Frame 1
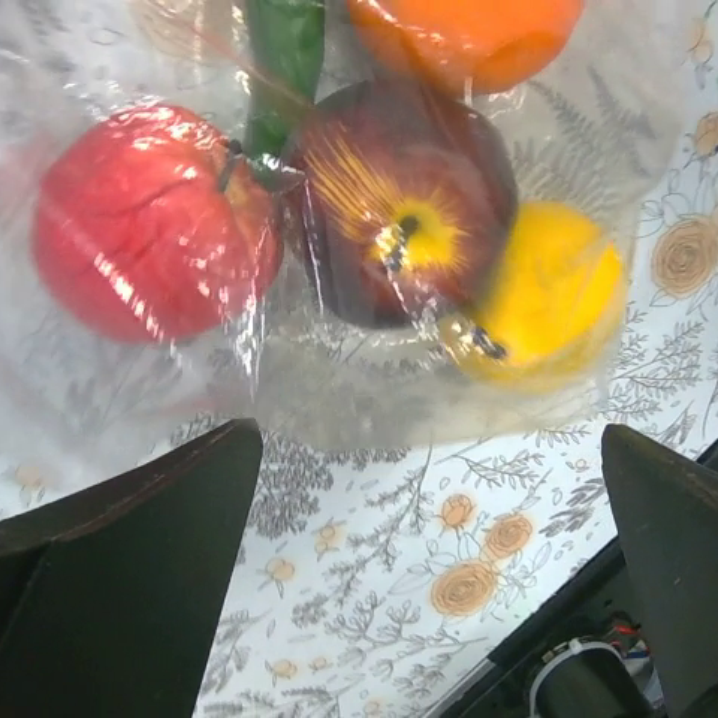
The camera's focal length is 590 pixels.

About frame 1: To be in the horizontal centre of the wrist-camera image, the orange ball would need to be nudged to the left.
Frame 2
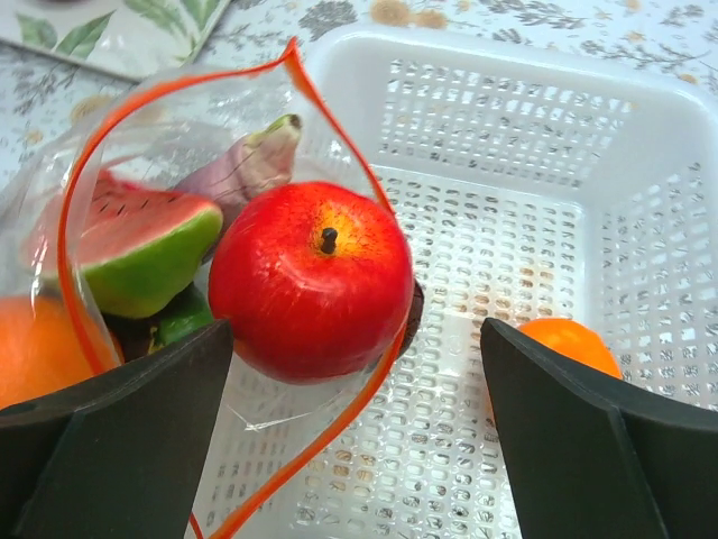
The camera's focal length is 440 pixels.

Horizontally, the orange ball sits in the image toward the left.
